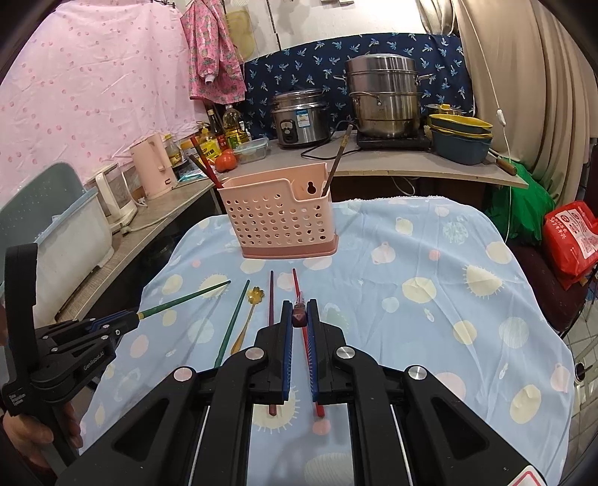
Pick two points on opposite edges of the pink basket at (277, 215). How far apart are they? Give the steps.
Physical span ≈ 15.7 cm
Edge pixels: (271, 171), (285, 257)
Span in pixels = sqrt((285 - 271)^2 + (257 - 171)^2) = 87 px
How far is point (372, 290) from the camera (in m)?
0.31
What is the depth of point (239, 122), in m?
0.99
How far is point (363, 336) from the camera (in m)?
0.26
